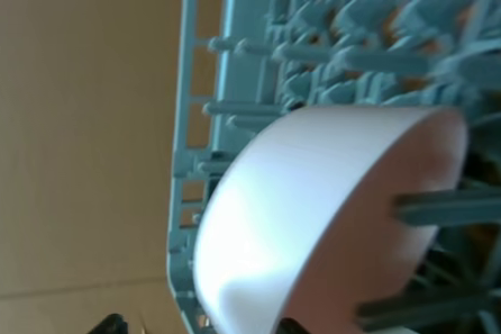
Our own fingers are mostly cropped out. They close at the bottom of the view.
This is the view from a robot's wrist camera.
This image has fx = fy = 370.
how far till the fingertips are even with the dish rack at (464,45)
(Unit: cm) No need to be exact.
13

Sideways and up-down adjustment to point the claw at the dish rack (cm)? No need to be exact. Count right and up as positive.
(13, 6)

